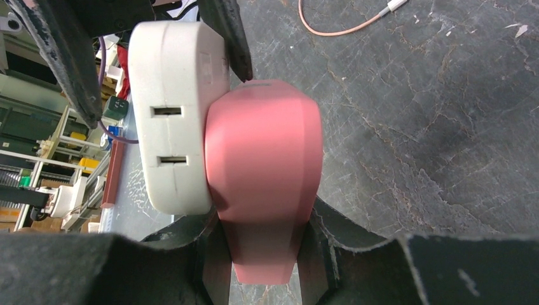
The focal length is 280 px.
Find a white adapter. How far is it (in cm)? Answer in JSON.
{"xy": [178, 63], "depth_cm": 6.8}
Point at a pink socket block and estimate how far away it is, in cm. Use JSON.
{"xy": [264, 152], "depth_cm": 6.9}
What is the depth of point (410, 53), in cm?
22.2
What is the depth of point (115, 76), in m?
1.02
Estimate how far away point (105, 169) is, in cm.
86.8
